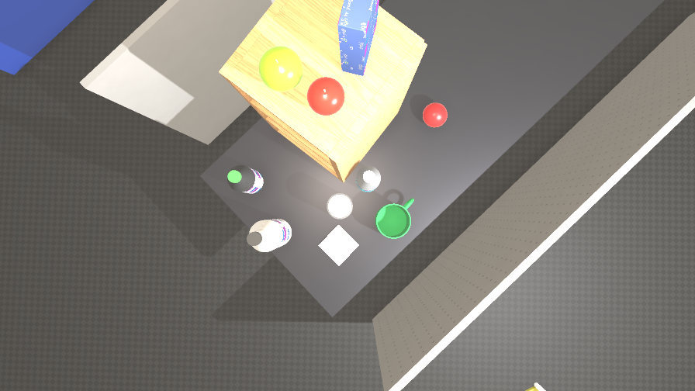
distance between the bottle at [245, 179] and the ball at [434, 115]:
0.5 metres
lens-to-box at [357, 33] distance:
0.6 metres
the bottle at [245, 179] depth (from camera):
1.1 metres
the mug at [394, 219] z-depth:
1.2 metres
